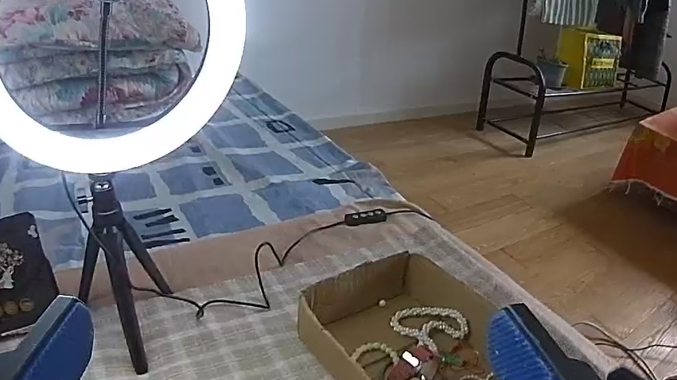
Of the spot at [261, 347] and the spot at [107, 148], the spot at [261, 347] is lower.
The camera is 39 centimeters above the bed.
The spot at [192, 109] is 26 centimeters above the bed.
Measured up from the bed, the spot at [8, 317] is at 4 centimeters.
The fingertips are 31 centimeters off the bed.
